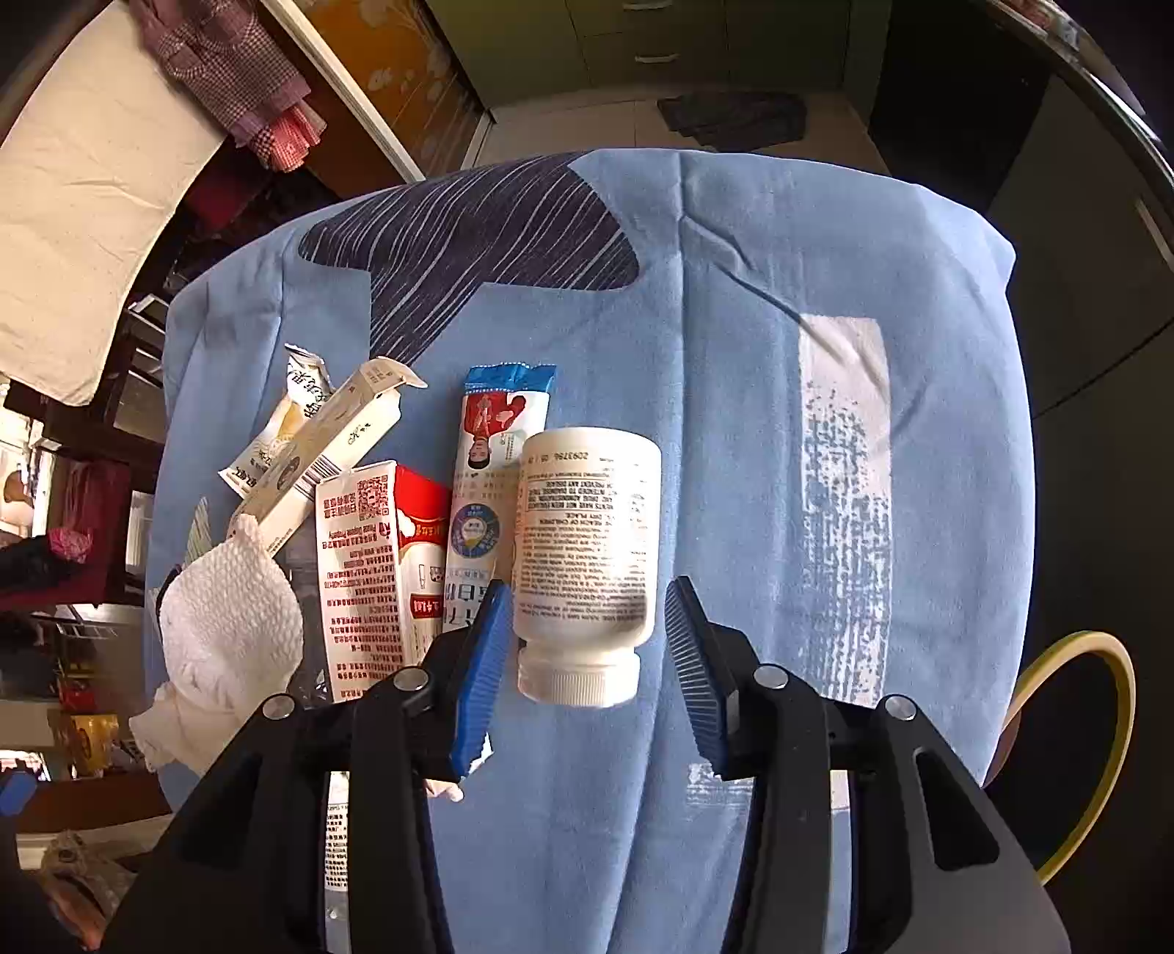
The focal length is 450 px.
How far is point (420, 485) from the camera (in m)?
0.155
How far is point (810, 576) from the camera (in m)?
0.149
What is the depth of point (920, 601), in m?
0.135
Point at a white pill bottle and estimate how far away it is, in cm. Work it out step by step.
Pixel: (588, 488)
Endpoints: (579, 705), (591, 428)
Size in the image = √((591 - 579)² + (705 - 428)²) = 277 px
True size ≈ 8.3 cm
Distance from the camera = focal length × true size / size in the image = 450 × 8.3 / 277 = 13.5 cm
